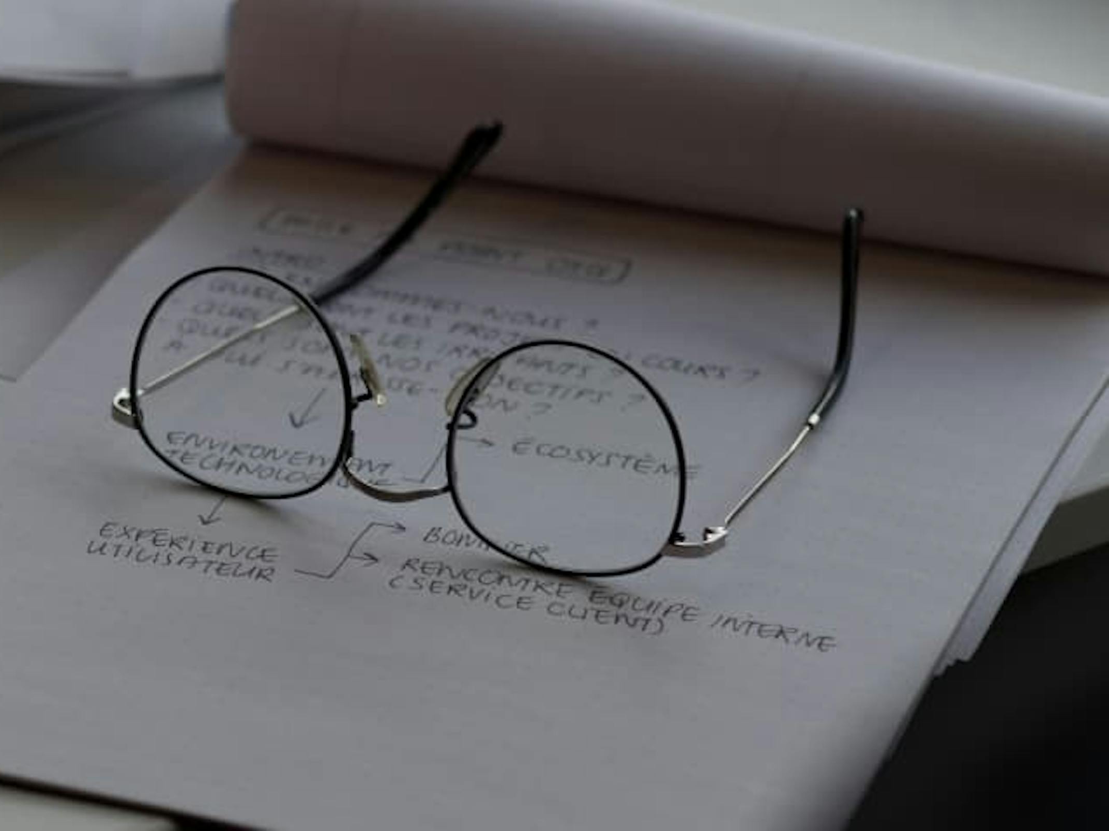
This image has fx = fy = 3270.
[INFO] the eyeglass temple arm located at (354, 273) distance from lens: 779 mm.
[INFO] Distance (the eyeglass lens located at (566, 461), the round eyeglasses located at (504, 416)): 19 mm.
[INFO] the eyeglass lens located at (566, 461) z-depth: 711 mm.
